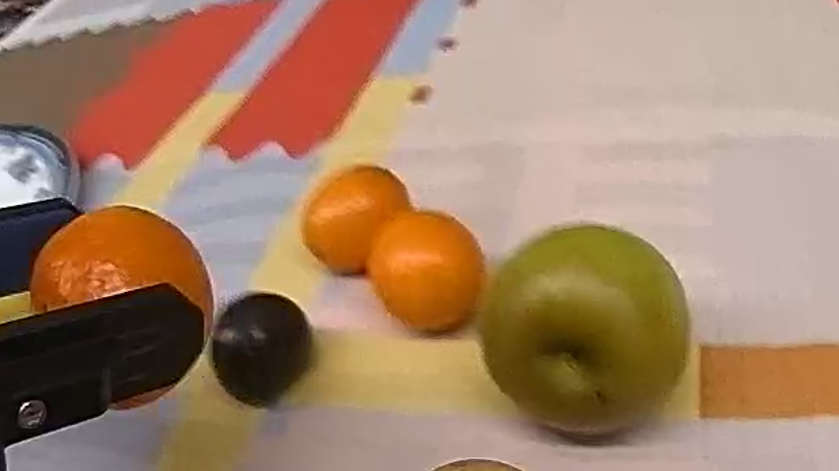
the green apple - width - 4.6cm
